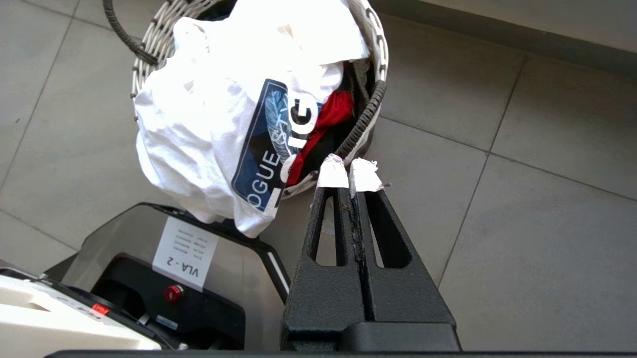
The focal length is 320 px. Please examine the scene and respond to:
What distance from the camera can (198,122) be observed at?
362mm

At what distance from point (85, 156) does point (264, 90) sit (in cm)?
83.7

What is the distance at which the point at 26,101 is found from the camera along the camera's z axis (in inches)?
38.09

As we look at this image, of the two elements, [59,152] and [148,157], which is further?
[59,152]

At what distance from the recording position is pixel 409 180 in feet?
2.363

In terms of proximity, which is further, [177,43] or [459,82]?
[459,82]

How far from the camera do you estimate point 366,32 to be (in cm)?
43.0

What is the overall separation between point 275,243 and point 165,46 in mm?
462

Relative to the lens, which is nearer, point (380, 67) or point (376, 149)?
point (380, 67)

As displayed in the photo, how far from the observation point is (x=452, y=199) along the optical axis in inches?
27.42

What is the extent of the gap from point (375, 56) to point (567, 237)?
0.551m

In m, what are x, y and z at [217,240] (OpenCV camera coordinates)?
(-0.167, 0.097, 0.528)

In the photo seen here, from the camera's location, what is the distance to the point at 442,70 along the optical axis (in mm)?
724

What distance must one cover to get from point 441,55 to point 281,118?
54.3 cm

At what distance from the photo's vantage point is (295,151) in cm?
36.1

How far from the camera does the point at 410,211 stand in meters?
0.713

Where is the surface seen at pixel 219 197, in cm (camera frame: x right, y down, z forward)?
(-11.6, 1.9, 37.2)
